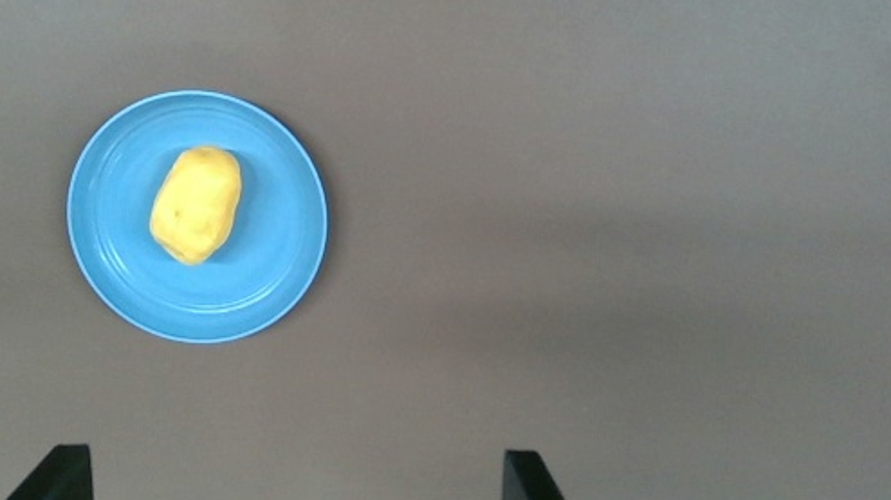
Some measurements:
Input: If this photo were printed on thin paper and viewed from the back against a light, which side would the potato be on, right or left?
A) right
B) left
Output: A) right
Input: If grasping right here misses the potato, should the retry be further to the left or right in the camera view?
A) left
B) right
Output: A) left
